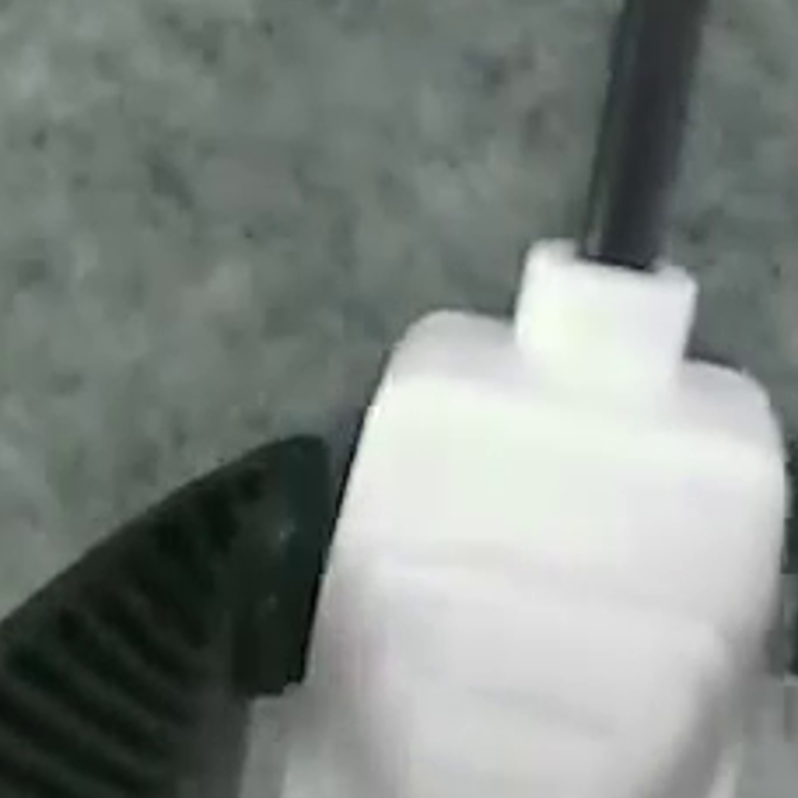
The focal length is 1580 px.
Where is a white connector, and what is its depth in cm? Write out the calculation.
Position in the image: (554, 579)
Opposite edges: (321, 605), (745, 698)
Apparent size = sqrt((745 - 321)^2 + (698 - 605)^2) = 434 px
True size: about 3.0 cm
Depth = focal length * true size / apparent size = 1580 * 3.0 / 434 = 10.9 cm
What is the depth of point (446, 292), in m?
0.139
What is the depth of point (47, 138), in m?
0.134
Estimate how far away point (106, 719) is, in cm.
9.7
